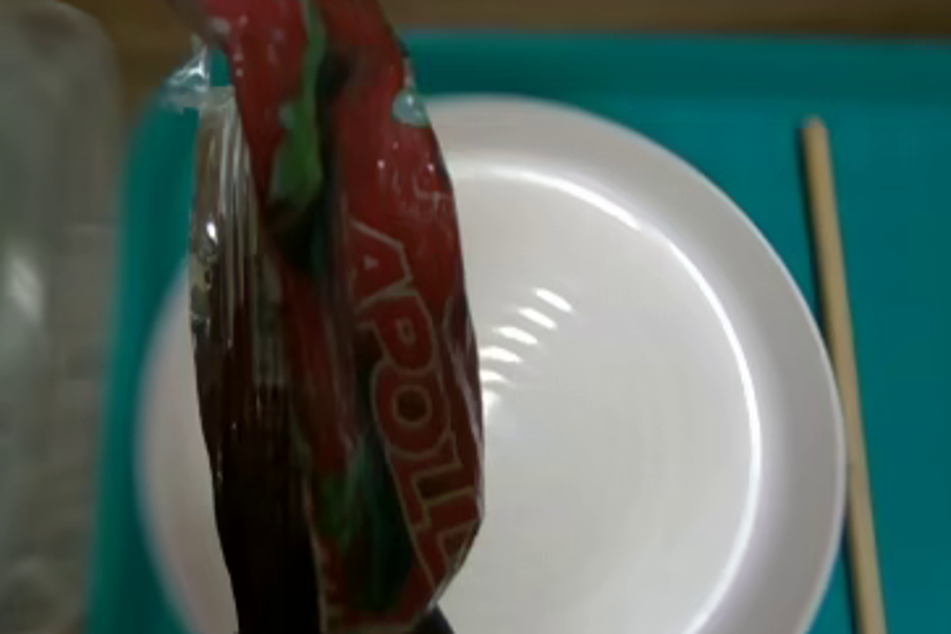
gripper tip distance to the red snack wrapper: 1 inch
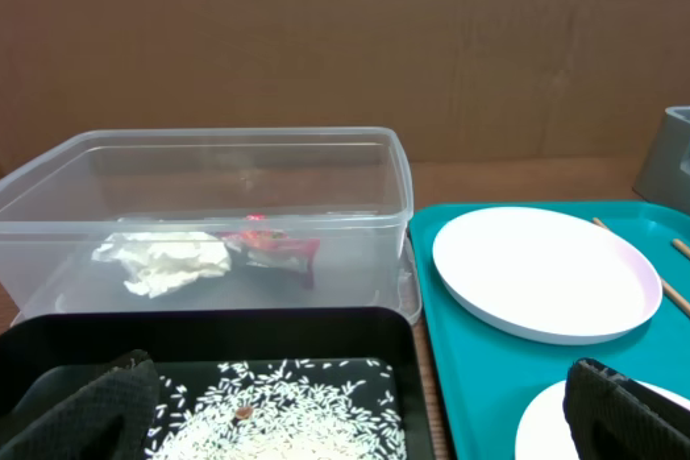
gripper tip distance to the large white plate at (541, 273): 13 inches
